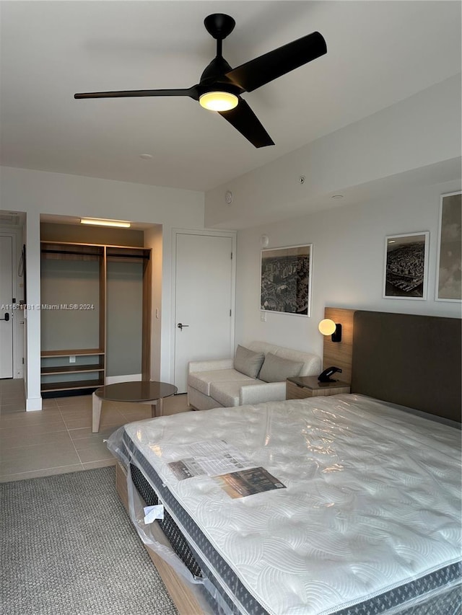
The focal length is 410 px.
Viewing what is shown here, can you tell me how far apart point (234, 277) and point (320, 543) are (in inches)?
177

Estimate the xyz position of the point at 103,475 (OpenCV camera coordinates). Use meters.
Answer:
(-0.99, 1.31, 3.18)

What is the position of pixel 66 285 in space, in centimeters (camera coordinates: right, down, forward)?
(-230, -31, 572)

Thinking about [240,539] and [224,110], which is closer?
[240,539]

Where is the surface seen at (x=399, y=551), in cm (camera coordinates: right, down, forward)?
(60, 87, 146)

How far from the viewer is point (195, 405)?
4844 mm

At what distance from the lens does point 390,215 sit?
332 cm

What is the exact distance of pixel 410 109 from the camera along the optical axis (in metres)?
2.60

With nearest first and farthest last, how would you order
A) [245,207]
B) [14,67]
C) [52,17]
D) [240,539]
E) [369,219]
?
[240,539] → [52,17] → [14,67] → [369,219] → [245,207]

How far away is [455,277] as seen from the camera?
2777mm

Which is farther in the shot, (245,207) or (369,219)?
(245,207)

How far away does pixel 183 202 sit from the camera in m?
5.36

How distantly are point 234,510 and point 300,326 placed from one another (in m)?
2.93

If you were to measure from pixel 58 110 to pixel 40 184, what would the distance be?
6.09 ft

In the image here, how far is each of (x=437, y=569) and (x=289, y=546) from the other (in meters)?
0.52

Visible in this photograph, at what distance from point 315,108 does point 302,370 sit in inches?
92.9

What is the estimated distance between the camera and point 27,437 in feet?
12.8

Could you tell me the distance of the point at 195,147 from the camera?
3.67 metres

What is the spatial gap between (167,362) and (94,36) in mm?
3940

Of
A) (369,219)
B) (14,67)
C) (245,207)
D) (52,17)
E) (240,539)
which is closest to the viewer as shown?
(240,539)

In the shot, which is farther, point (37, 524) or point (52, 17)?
point (37, 524)

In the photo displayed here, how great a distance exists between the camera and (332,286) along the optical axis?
3.96 m

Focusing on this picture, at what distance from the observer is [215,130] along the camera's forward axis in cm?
324
